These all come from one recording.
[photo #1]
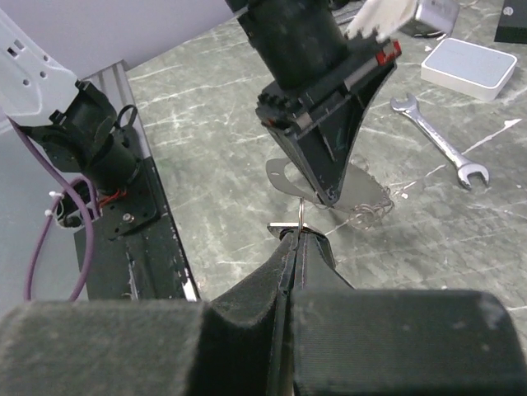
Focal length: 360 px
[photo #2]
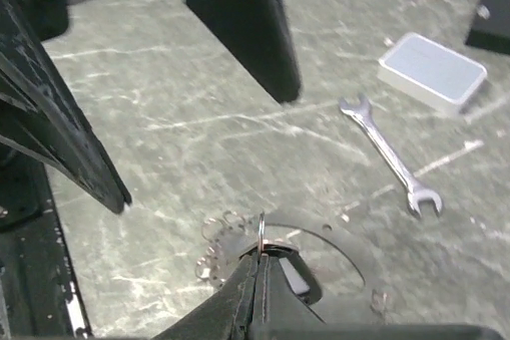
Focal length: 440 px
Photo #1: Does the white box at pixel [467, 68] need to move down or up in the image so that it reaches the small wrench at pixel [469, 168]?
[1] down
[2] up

[1]

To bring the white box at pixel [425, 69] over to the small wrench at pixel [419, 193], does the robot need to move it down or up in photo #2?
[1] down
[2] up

[1]

